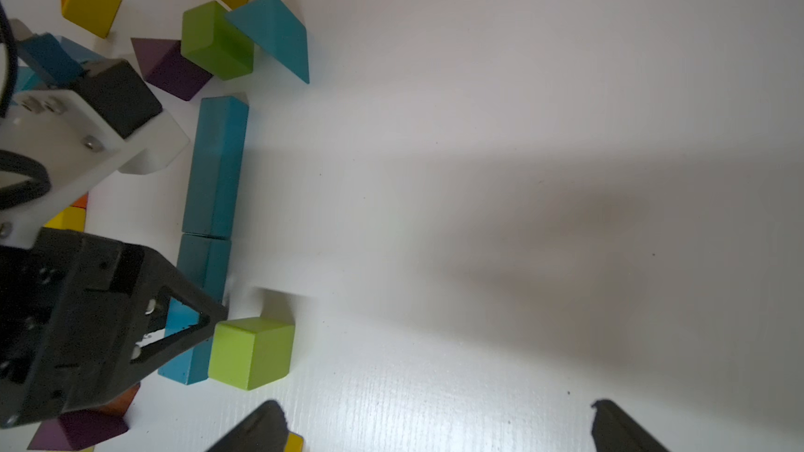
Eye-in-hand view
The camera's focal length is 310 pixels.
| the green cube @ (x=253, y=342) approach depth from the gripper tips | 7 centimetres. |
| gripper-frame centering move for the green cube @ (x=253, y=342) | Left 10 centimetres / down 3 centimetres. |
